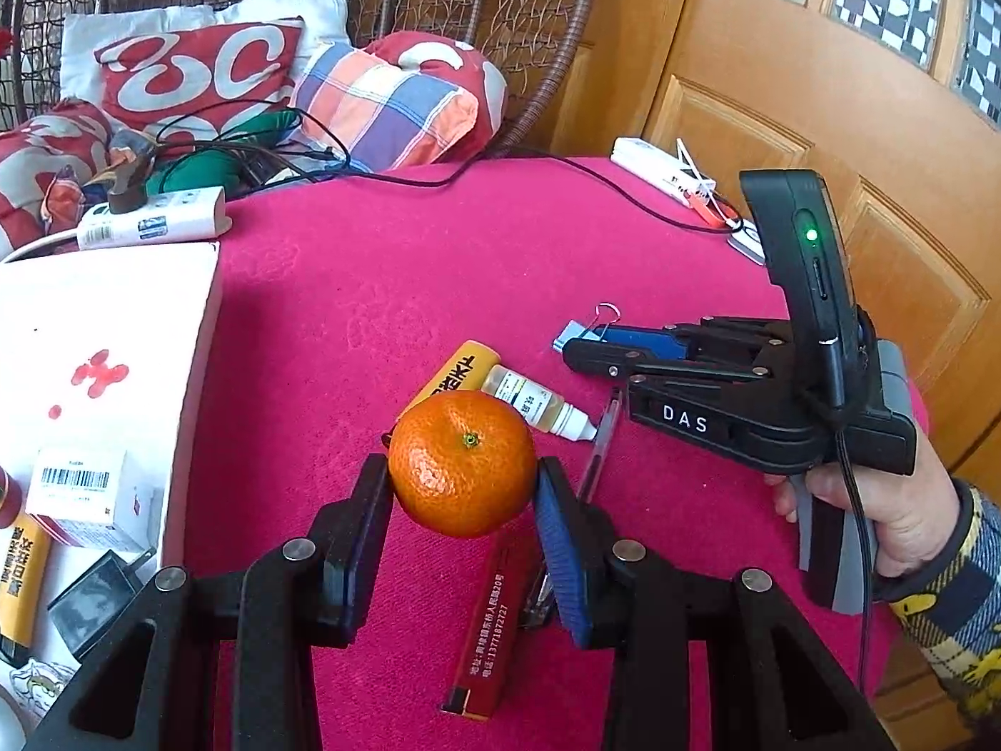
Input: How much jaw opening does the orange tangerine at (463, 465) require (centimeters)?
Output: 4.2 cm.
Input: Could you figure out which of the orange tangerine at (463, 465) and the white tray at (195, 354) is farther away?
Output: The white tray.
